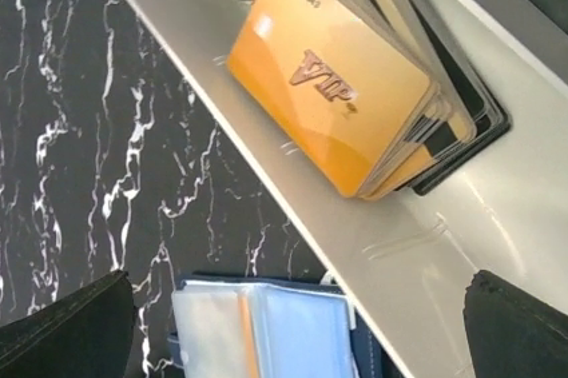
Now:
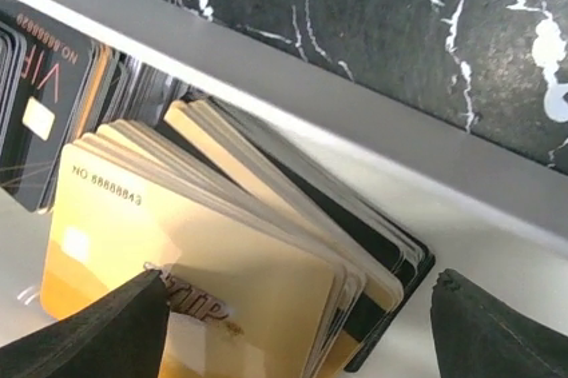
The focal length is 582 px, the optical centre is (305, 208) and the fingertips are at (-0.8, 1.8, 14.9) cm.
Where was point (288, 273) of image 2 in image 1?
[398, 77]
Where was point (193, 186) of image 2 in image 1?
[356, 5]
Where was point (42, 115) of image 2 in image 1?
out of view
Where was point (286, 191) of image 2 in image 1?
[418, 31]
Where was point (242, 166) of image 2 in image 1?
[394, 7]
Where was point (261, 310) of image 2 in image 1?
[373, 99]
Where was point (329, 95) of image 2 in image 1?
out of view
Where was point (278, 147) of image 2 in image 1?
[424, 5]
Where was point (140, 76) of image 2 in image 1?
out of view
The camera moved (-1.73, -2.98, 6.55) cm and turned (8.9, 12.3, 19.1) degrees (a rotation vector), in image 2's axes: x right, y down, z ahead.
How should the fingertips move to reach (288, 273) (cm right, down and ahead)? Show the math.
Same point in image 1: (398, 77)
Lens distortion: small
Without the rotation = (398, 77) rotated by (-8.9, -12.3, -19.1) degrees = (242, 167)
Disparity in y = 167 - 273 = -106 px
Pixels from centre = 167 - 208 = -41 px
Depth = (focal length * move down - pixels from centre * move ahead) / disparity = (582 * (-2.98) - (-41) * 6.55) / (-106) = (-1734.36 - (-268.55)) / (-106) = -1465.81 / (-106) = 13.8 cm
Right of the camera = (x - centre x) * depth / focal length = (288 - 305) * 13.8 / 582 = -0.4 cm
Down from the camera = (y - centre y) * depth / focal length = (273 - 208) * 13.8 / 582 = 1.5 cm
From the fingertips = (right, down, depth) - fingertips = (-0.4, 1.5, 13.8) - (-0.8, 1.8, 14.9) = (0.4, -0.3, -1.1) cm
Between the fingers? maybe
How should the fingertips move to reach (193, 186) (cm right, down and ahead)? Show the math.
Same point in image 1: (356, 5)
Lens distortion: small
Without the rotation = (356, 5) rotated by (-8.9, -12.3, -19.1) degrees = (180, 114)
Disparity in y = 114 - 186 = -72 px
Pixels from centre = 114 - 208 = -94 px
Depth = (focal length * move down - pixels from centre * move ahead) / disparity = (582 * (-2.98) - (-94) * 6.55) / (-72) = (-1734.36 - (-615.7)) / (-72) = -1118.66 / (-72) = 15.5 cm
Right of the camera = (x - centre x) * depth / focal length = (193 - 305) * 15.5 / 582 = -3.0 cm
Down from the camera = (y - centre y) * depth / focal length = (186 - 208) * 15.5 / 582 = -0.6 cm
From the fingertips = (right, down, depth) - fingertips = (-3.0, -0.6, 15.5) - (-0.8, 1.8, 14.9) = (-2.2, -2.4, 0.6) cm
Between the fingers? no
